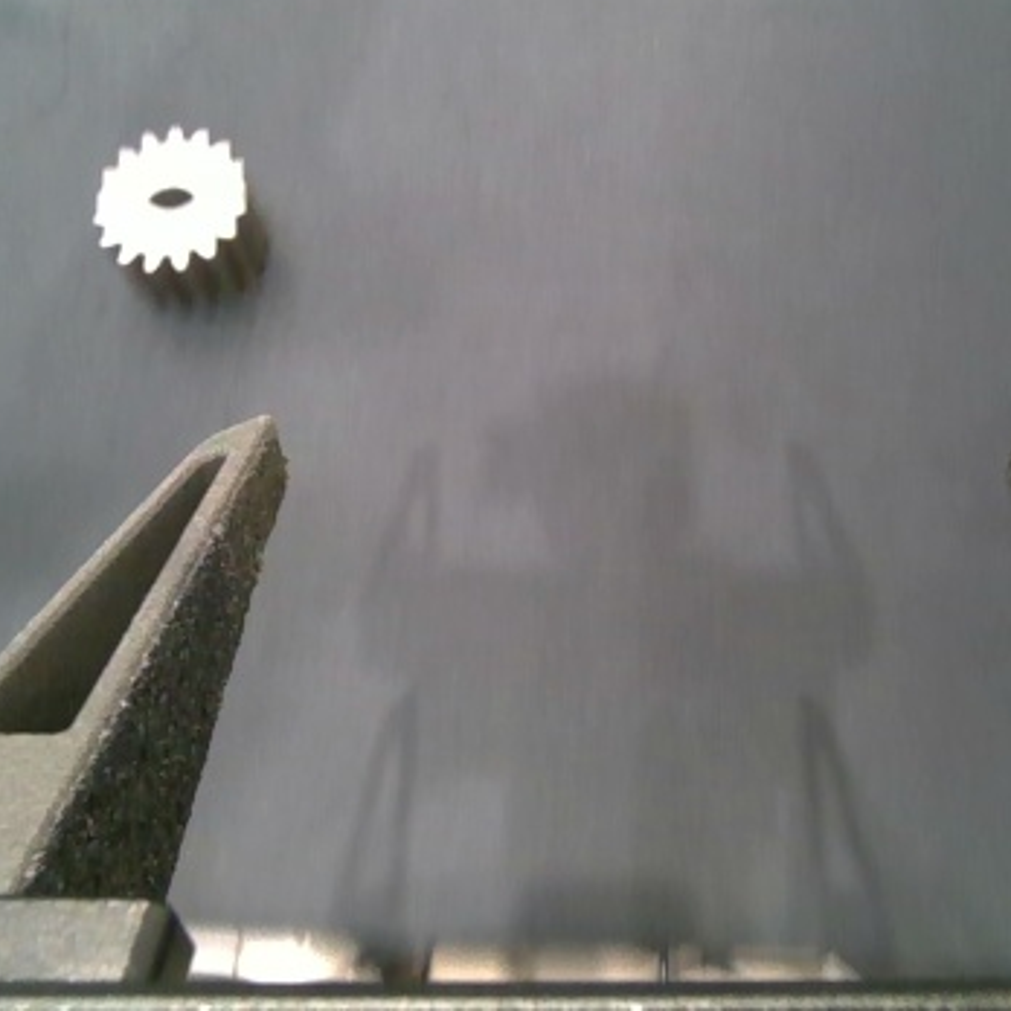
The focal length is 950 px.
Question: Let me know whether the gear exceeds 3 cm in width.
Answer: yes

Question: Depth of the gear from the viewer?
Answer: Somewhere near 26.4 cm.

